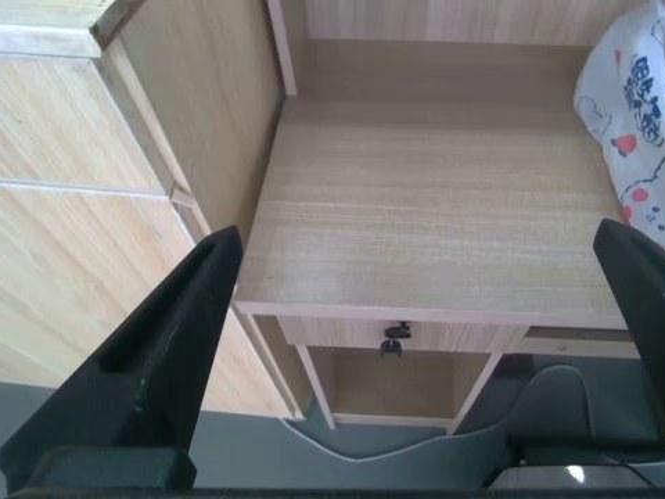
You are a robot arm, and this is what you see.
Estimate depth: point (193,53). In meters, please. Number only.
0.394

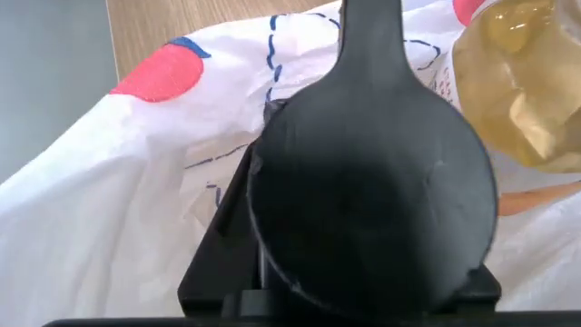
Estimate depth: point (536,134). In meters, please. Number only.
0.074

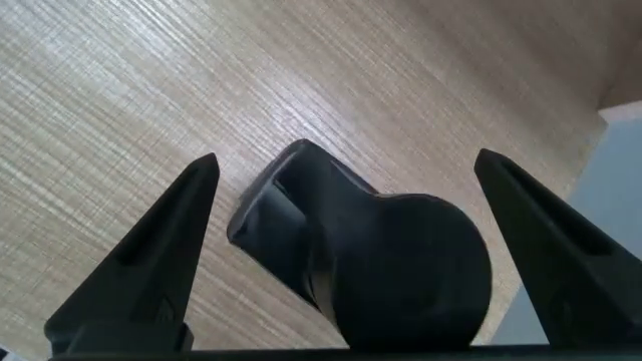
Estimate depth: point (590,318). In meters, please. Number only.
0.073

